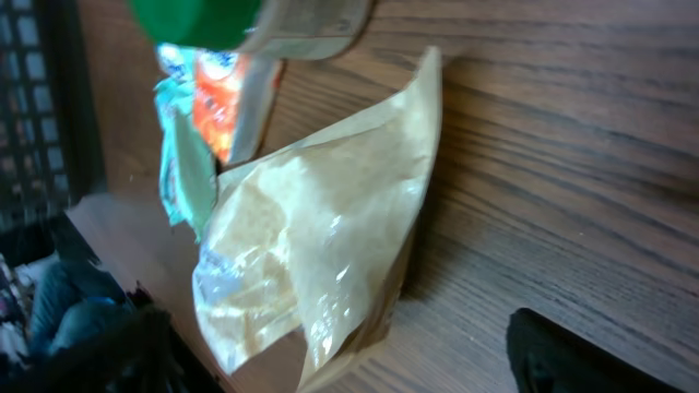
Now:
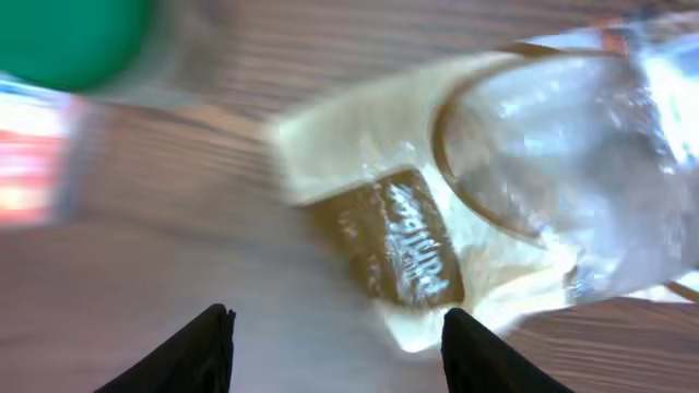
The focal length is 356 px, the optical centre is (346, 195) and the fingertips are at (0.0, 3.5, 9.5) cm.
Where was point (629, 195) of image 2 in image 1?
out of view
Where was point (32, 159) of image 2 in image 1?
[220, 108]
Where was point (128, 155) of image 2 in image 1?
[289, 104]
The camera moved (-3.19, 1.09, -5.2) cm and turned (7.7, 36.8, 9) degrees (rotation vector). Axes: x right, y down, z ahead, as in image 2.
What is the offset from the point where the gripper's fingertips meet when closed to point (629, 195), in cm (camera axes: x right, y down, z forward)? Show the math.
Match in image 1: out of view, so can't triangulate
Depth ≈ 19.1 cm
Right of the camera ≈ 15.4 cm
Down from the camera ≈ 0.0 cm
Offset = (right, down, depth) − fingertips = (15.4, 0.0, 19.1) − (0.0, 3.5, 9.5) = (15.4, -3.5, 9.6) cm
Between the fingers? no
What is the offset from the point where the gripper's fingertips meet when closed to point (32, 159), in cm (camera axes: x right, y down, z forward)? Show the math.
Match in image 1: (220, 108)
Lens distortion: small
Without the rotation = (220, 108) rotated by (-7.7, -36.8, -9) degrees = (-196, 177)
Parallax in x = -196 − 32 = -228 px
Pixels from centre = -196 − 346 = -542 px
Depth = (focal length × move right − pixels from centre × move ahead) ÷ parallax = (356 × (-3.19) − (-542) × (-5.2)) ÷ (-228) = (-1135.64 − 2818.4) ÷ (-228) = -3954.04 ÷ (-228) = 17.3 cm
Right of the camera ≈ -15.5 cm
Down from the camera ≈ -1.7 cm
Offset = (right, down, depth) − fingertips = (-15.5, -1.7, 17.3) − (0.0, 3.5, 9.5) = (-15.5, -5.2, 7.8) cm
Between the fingers? no
